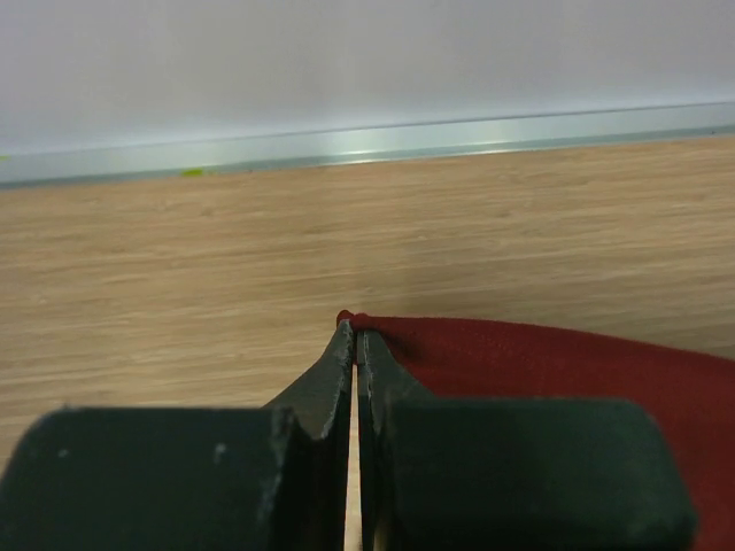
Query: Distance of the cloth at pixel (551,362) from camera < 24 centimeters? Write 1 for yes and 0 for no.
Result: 0
Query: Depth reading at the spot at (152,74)?
Result: Around 27.8 centimeters.
Query: depth from camera for the spot at (219,116)
Result: Roughly 33.1 centimeters from the viewpoint.
